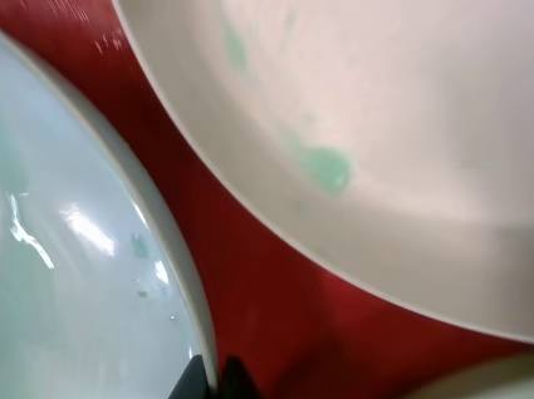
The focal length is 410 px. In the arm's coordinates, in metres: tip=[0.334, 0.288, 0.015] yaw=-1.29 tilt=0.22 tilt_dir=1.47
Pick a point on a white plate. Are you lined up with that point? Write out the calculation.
White plate: at (402, 123)
Where the gripper would land: (230, 324)
Offset right in the image ≈ 0.036 m
Offset up in the image ≈ 0.056 m
Image right, in the arm's axes = (cos(yaw), sin(yaw)) = (cos(-1.29), sin(-1.29)) = (0.277, -0.961)
Image up, in the arm's axes = (-sin(yaw), cos(yaw)) = (0.961, 0.277)
Move = offset right × image right + offset up × image up = 0.036 × (0.277, -0.961) + 0.056 × (0.961, 0.277) = (0.064, -0.019) m
Target = tip + move = (0.334, 0.288) + (0.064, -0.019) = (0.398, 0.269) m
Distance to move = √(0.064² + (-0.019)²) = 0.067 m
Lined up (within 0.02 m)? 0.067 ≥ 0.02, so no
